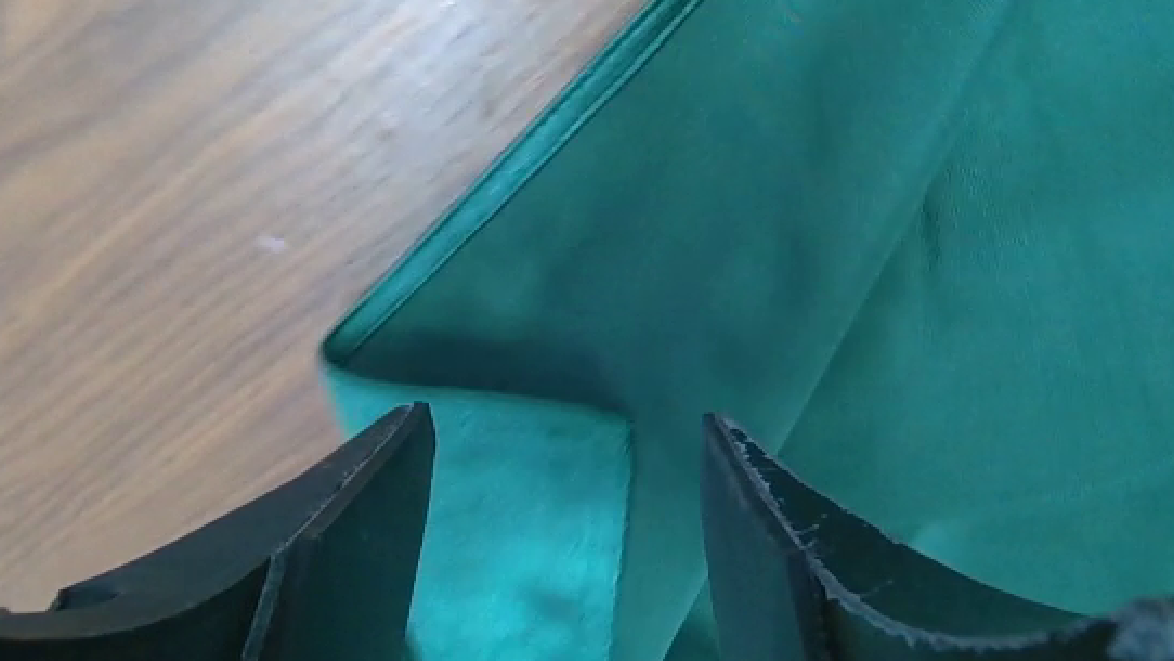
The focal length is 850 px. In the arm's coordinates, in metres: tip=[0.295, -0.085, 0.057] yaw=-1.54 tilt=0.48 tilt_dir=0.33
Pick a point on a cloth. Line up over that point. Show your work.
Cloth: pixel (813, 241)
Spot straight below the gripper: (598, 330)
Gap right in the image: about 0.045 m
Gap up in the image: about 0.023 m
Image right, in the arm's axes = (cos(yaw), sin(yaw)) = (cos(-1.54), sin(-1.54)) = (0.031, -1.000)
Image up, in the arm's axes = (-sin(yaw), cos(yaw)) = (1.000, 0.031)
Move = gap right * image right + gap up * image up = 0.045 * (0.031, -1.000) + 0.023 * (1.000, 0.031) = (0.024, -0.044) m
Goal = tip + move = (0.295, -0.085) + (0.024, -0.044) = (0.319, -0.129) m
Distance to move = sqrt(0.024^2 + (-0.044)^2) = 0.050 m
Lined up before moving (within 0.02 m)? 0.050 >= 0.02, so no
